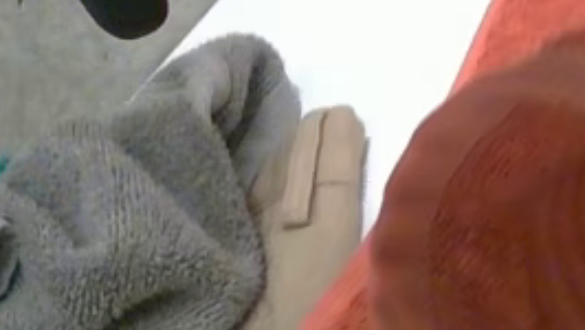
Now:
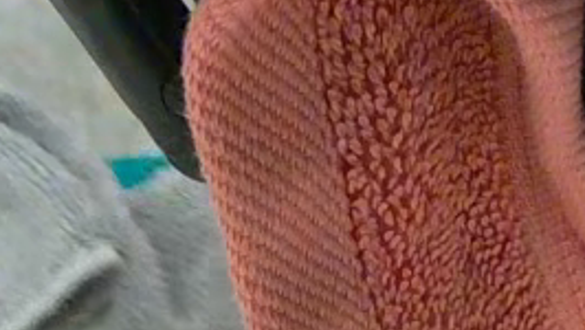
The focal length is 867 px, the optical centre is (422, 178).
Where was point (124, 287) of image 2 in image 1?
[23, 245]
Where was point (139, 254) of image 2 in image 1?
[27, 215]
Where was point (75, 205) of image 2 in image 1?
out of view
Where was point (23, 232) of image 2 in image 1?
out of view
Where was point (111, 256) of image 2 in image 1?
out of view
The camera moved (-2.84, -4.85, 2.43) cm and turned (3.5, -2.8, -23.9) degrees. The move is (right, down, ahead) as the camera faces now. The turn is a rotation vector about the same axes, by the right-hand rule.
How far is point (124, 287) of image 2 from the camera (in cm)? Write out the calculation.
In image 1: (23, 245)
Lens distortion: small
With the camera's turn undone = (23, 245) rotated by (-3.5, 2.8, 23.9) degrees = (68, 139)
Disparity in y = 139 - 287 = -148 px
Pixels from centre = 139 - 178 = -39 px
Depth = (focal length * move down - pixels from centre * move ahead) / disparity = (867 * (-4.85) - (-39) * 2.43) / (-148) = (-4204.95 - (-94.77)) / (-148) = -4110.18 / (-148) = 27.8 cm
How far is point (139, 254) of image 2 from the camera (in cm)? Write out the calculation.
In image 1: (27, 215)
Lens distortion: small
With the camera's turn undone = (27, 215) rotated by (-3.5, 2.8, 23.9) degrees = (84, 114)
Disparity in y = 114 - 254 = -140 px
Pixels from centre = 114 - 178 = -64 px
Depth = (focal length * move down - pixels from centre * move ahead) / disparity = (867 * (-4.85) - (-64) * 2.43) / (-140) = (-4204.95 - (-155.52)) / (-140) = -4049.43 / (-140) = 28.9 cm
